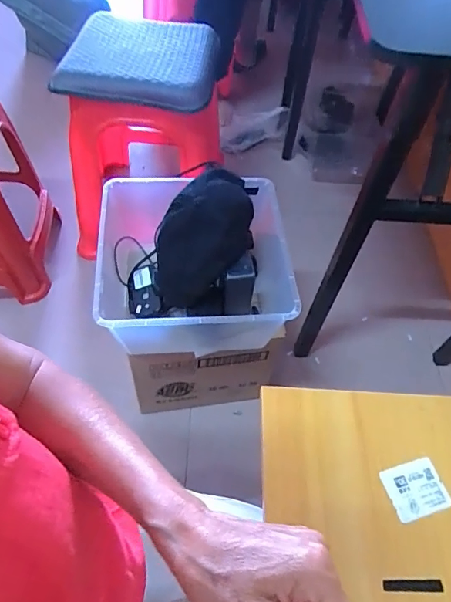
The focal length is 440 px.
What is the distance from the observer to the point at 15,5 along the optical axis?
5.392ft

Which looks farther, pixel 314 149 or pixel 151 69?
pixel 314 149

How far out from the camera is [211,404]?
1027 millimetres

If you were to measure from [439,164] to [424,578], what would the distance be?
1.823 feet

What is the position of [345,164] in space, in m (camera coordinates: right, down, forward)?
(0.409, -0.466, 1.509)

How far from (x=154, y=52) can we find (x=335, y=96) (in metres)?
0.95

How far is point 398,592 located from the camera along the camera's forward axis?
403 millimetres

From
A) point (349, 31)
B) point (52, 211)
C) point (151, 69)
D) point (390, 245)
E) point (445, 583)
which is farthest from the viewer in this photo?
point (349, 31)

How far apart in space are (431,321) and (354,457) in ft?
2.77

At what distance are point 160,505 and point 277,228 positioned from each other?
0.65 metres

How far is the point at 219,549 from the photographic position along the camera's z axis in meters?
0.24

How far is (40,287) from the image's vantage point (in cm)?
113.1

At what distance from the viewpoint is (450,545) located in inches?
16.80

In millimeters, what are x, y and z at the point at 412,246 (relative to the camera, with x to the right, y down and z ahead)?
(452, -132, 1077)

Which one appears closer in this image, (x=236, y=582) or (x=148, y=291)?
(x=236, y=582)

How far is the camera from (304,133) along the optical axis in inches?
65.50

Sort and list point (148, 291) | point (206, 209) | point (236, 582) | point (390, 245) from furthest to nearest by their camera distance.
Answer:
point (390, 245) → point (148, 291) → point (206, 209) → point (236, 582)

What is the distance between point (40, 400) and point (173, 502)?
0.13m

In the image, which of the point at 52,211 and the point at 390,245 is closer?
the point at 390,245

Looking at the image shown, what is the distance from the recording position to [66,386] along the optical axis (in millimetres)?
350

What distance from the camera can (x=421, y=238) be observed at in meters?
1.06

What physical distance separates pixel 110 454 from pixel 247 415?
0.74 metres

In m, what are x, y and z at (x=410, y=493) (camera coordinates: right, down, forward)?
(0.185, 0.193, 0.449)
